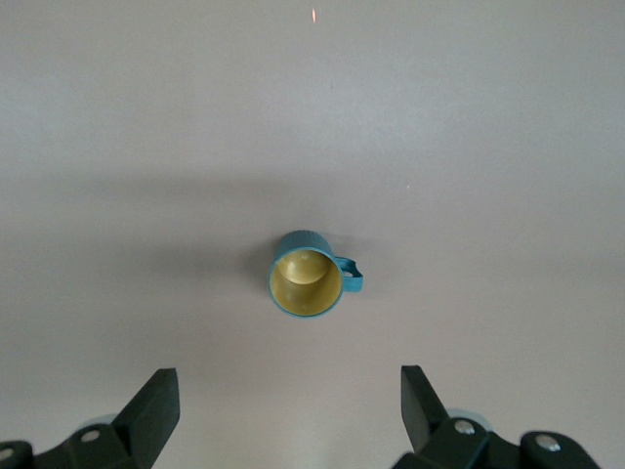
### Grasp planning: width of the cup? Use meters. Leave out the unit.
0.088

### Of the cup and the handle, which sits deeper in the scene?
cup

